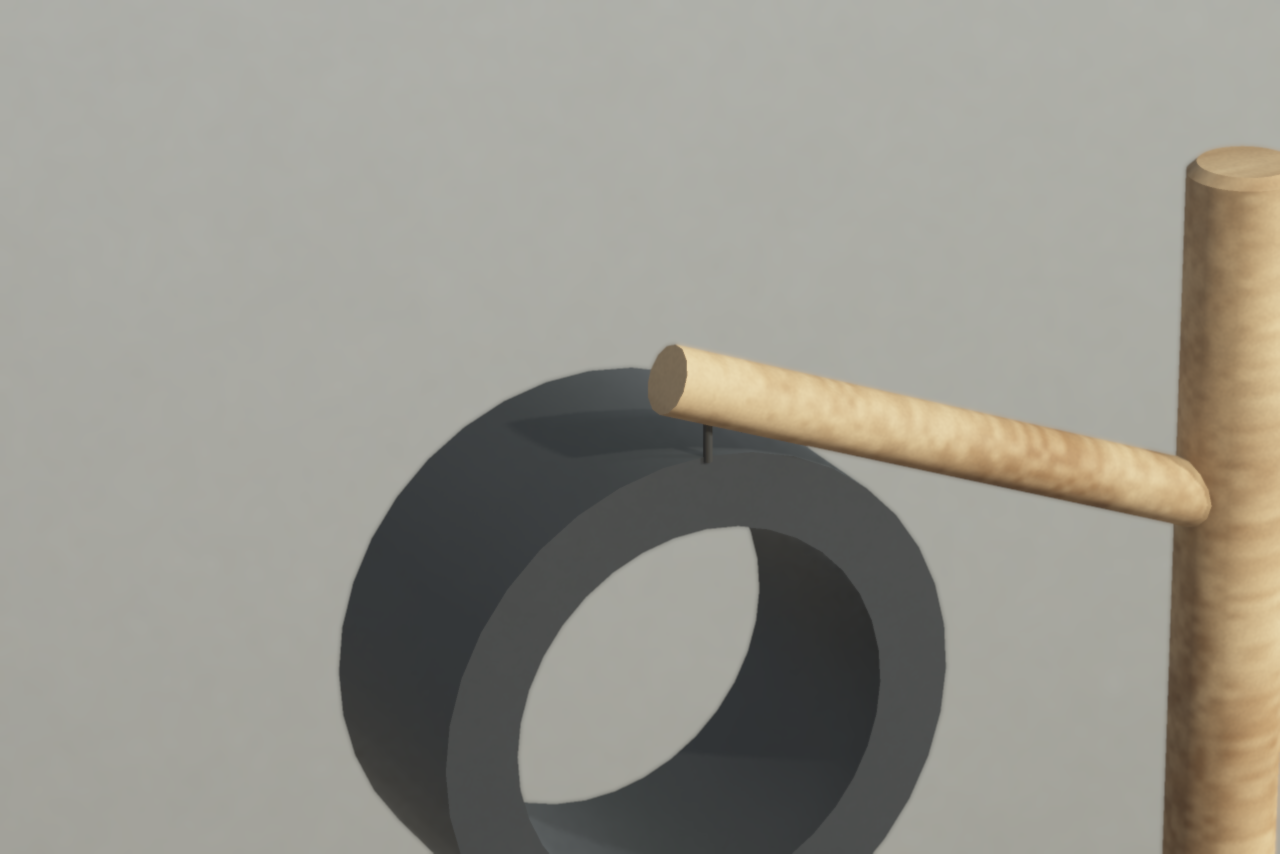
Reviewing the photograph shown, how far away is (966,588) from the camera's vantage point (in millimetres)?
3292

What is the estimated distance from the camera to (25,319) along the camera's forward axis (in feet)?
10.005

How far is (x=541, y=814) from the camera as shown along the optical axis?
90.8 cm

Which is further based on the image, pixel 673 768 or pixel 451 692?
pixel 673 768

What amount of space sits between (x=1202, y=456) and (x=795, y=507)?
8.6 cm

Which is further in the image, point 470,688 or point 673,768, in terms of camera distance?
point 673,768

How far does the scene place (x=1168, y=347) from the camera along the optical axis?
326.0 cm

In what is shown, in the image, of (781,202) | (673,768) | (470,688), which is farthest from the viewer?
(781,202)

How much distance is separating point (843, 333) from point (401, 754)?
2.344m

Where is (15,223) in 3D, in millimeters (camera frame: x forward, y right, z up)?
(3024, -405, 132)

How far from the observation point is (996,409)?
3.245 meters

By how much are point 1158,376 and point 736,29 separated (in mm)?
414

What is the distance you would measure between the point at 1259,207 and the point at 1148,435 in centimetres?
242.5

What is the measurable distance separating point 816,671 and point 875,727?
23 millimetres

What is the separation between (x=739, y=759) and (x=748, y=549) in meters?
2.327

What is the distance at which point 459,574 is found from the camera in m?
0.849

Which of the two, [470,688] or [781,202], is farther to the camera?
[781,202]

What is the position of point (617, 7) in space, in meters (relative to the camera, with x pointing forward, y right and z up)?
(3.068, -0.015, 0.276)

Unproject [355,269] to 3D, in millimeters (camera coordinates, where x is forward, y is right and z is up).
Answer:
(3092, -188, 104)

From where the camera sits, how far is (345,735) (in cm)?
321.8

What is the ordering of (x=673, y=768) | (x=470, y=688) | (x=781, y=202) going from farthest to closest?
1. (x=781, y=202)
2. (x=673, y=768)
3. (x=470, y=688)

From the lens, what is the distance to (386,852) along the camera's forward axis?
128.30 inches

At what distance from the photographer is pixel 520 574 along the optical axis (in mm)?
836
